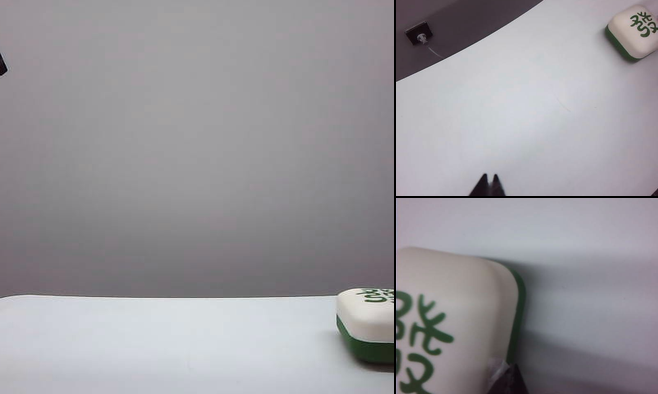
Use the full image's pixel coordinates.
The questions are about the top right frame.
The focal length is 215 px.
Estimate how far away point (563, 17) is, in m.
0.50
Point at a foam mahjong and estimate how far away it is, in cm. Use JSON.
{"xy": [634, 32], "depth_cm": 42.7}
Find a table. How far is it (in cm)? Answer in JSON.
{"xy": [510, 115], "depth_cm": 42.0}
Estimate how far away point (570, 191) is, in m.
0.38
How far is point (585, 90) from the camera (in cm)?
44.4
